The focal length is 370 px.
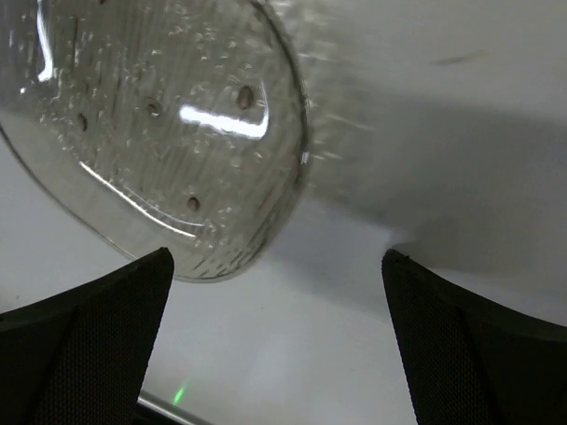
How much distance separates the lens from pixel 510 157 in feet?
0.358

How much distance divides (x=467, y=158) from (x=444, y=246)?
1.40 inches

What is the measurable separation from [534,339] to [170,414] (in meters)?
0.355

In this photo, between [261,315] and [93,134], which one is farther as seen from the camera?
[261,315]

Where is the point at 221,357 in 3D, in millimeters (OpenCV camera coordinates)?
(-41, 97, 244)

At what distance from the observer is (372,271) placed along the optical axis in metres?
0.154

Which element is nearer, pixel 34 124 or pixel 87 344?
pixel 87 344

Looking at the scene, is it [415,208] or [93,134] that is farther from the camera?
[93,134]

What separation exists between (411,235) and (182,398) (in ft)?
0.863

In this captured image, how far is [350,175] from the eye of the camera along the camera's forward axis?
0.134m

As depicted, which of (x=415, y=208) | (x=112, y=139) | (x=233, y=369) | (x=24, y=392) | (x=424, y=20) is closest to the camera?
(x=24, y=392)

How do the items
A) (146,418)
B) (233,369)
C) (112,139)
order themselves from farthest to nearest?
(146,418) > (233,369) > (112,139)

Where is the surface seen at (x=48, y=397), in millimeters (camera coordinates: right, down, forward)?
(-48, 38, 75)

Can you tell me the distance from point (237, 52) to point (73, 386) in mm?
109

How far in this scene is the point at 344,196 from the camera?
14.0cm

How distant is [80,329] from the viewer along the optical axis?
8.6 cm

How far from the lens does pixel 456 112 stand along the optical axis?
0.109m

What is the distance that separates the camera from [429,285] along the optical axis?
0.335 feet

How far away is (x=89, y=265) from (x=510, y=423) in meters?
0.251

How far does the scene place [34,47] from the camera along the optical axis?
0.163m

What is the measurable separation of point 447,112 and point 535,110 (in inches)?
0.91

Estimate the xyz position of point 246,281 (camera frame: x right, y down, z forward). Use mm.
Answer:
(-19, 36, 191)

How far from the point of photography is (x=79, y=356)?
8.6 centimetres
